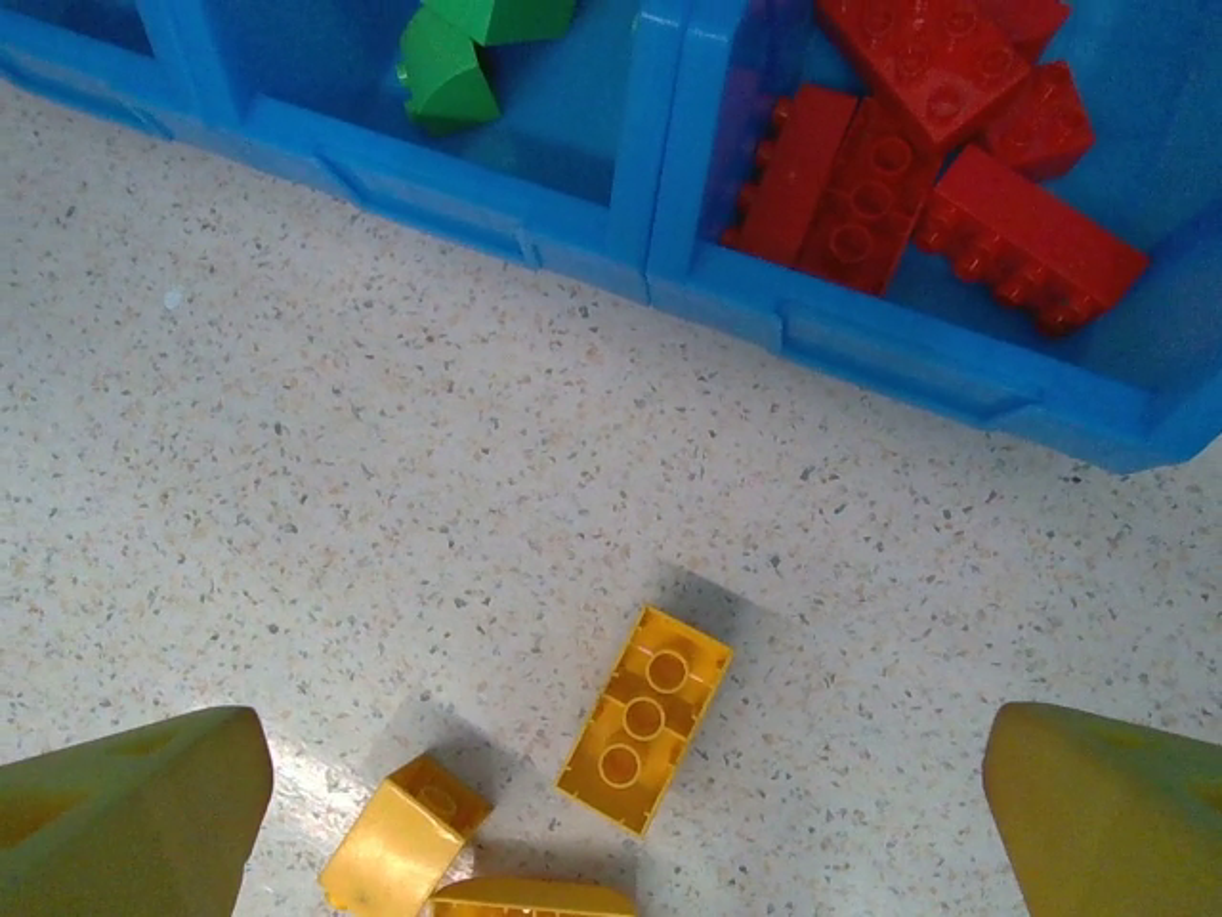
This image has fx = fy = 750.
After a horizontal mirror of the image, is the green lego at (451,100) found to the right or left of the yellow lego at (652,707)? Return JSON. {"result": "right"}
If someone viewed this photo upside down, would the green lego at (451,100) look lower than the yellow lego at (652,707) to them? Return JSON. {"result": "yes"}
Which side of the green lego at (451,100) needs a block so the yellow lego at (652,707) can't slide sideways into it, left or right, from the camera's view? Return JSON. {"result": "right"}
